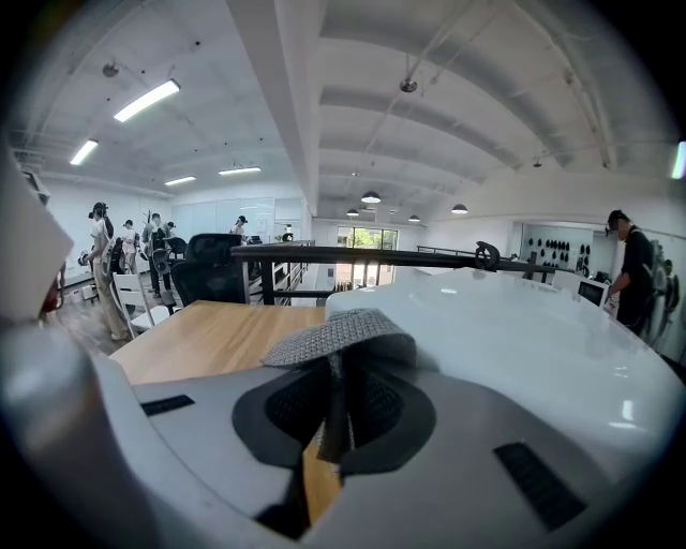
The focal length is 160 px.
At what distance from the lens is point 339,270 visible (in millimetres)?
5332

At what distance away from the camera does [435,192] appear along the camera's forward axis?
5.311m

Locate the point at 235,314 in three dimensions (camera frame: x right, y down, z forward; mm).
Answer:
(-436, 171, 584)

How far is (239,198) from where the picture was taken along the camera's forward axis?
15.073ft

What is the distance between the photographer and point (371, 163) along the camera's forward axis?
4.222m

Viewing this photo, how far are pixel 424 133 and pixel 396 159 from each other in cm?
115.2

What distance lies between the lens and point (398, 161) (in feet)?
13.201

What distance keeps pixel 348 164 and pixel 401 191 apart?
7.765ft

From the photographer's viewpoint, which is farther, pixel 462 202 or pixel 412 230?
pixel 412 230

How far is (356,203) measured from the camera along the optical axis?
588.3 cm

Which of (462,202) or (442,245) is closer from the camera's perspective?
(462,202)

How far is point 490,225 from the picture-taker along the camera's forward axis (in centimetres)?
388.4

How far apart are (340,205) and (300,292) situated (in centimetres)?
570.8

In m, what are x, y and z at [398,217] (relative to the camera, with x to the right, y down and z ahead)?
(2.271, -2.254, 6.159)

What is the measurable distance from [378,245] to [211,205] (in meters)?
6.340

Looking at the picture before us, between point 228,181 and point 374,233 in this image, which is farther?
point 374,233

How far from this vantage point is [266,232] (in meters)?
4.988
